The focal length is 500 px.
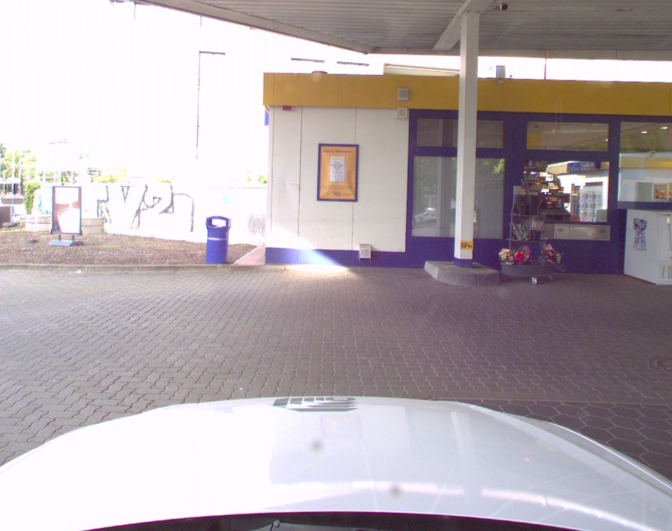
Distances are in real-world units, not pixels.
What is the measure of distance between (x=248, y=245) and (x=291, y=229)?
5.12 meters

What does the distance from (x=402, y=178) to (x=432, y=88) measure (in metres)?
1.70

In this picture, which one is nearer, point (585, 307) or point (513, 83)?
point (585, 307)

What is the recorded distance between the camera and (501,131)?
930 cm

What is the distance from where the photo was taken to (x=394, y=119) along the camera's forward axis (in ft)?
30.1

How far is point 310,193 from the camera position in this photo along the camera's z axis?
9.26 meters

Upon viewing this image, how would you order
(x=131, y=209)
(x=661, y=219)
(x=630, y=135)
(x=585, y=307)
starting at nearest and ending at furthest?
1. (x=585, y=307)
2. (x=661, y=219)
3. (x=630, y=135)
4. (x=131, y=209)

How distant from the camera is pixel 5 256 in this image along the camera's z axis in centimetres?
1061

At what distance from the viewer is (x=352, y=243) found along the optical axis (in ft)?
30.9

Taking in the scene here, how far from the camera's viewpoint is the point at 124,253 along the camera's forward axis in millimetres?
10979

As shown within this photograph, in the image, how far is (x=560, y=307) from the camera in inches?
273

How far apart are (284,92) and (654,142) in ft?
32.0

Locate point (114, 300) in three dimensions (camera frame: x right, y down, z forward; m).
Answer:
(-3.15, 0.48, 7.06)

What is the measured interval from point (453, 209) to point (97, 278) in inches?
258

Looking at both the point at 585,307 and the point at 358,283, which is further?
the point at 358,283

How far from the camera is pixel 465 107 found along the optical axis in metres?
8.26

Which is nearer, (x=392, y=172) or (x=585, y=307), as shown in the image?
(x=585, y=307)

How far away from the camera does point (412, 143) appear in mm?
9227

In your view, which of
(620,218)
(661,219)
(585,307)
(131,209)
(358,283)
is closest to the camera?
(585,307)

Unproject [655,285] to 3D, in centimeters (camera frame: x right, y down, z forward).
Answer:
(516, 28, 859)

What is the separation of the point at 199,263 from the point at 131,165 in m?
31.3

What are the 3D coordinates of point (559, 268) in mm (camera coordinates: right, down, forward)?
(4073, 24, 9577)

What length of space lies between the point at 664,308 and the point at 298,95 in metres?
6.49
